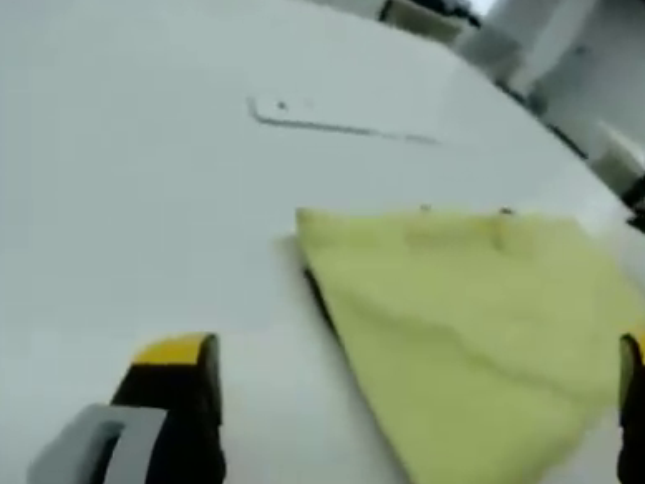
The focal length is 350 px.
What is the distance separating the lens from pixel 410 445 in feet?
0.489

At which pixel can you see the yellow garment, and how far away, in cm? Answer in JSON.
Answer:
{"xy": [473, 312], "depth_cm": 22.4}

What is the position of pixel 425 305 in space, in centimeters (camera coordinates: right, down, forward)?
(6.4, 4.2, 21.7)

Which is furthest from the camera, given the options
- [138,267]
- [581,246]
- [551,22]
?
[551,22]

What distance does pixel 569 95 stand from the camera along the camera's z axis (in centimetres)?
342.5

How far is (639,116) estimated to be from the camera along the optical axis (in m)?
2.700

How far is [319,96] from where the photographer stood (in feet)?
1.245

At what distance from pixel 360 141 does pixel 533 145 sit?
43.5 centimetres

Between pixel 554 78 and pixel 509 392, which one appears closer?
pixel 509 392

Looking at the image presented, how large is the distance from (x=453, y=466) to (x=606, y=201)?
64.5cm

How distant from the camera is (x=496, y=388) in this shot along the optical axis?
185 millimetres

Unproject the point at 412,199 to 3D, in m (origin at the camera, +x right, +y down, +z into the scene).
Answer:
(0.079, -0.037, 0.304)

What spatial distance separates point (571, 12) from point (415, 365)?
4.544m

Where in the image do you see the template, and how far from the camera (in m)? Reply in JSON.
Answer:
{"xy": [329, 121], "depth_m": 0.346}

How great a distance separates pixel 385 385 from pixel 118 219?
0.176 m

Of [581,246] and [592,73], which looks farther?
[592,73]

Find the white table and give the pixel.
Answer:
(72, 183)

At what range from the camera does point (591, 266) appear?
12.26 inches

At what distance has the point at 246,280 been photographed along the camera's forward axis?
197mm

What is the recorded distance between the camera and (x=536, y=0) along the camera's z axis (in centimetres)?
281.1
